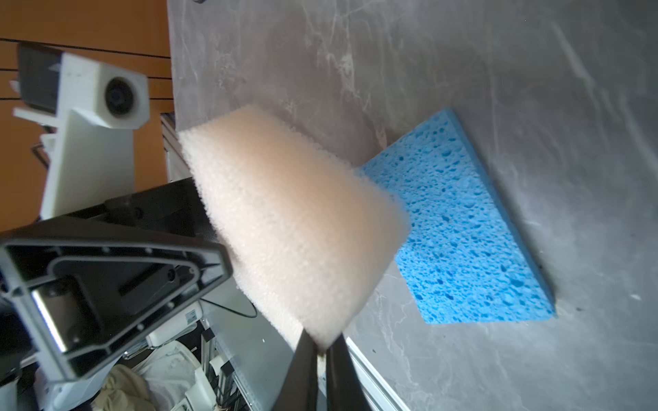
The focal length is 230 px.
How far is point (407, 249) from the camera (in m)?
0.166
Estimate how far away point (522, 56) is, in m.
0.112
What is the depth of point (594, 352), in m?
0.125
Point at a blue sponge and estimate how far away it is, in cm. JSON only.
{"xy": [469, 270], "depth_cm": 14.1}
